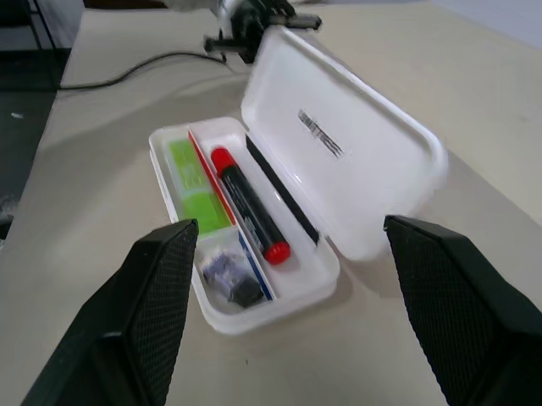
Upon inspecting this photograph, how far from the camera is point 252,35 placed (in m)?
0.309

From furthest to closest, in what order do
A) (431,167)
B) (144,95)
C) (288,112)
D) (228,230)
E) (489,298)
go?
(144,95) → (288,112) → (228,230) → (431,167) → (489,298)

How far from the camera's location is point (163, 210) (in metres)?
0.262

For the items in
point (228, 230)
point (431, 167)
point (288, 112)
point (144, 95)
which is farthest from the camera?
point (144, 95)

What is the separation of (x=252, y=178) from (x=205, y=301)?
0.127m

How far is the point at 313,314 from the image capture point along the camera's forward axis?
201 millimetres

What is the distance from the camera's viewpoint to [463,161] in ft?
1.041

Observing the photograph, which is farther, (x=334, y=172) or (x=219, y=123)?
(x=219, y=123)

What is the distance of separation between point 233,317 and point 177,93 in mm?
287

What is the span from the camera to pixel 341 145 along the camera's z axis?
230 millimetres

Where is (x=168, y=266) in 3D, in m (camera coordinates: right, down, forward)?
(-0.022, 0.015, 0.075)

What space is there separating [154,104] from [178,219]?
184 mm

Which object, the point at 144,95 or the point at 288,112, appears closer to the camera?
the point at 288,112

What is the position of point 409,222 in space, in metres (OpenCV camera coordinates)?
(0.039, 0.006, 0.092)

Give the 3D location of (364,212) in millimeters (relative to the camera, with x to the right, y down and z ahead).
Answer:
(61, 6, 209)

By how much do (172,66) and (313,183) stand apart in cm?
29.3

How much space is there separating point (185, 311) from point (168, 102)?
0.328 m

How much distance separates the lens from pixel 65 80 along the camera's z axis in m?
0.395

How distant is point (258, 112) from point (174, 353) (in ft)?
0.838

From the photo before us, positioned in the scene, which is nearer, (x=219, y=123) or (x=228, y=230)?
(x=228, y=230)

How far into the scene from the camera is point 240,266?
22.1 centimetres

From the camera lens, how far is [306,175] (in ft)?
0.828

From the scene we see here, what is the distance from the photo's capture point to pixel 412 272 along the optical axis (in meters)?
0.085
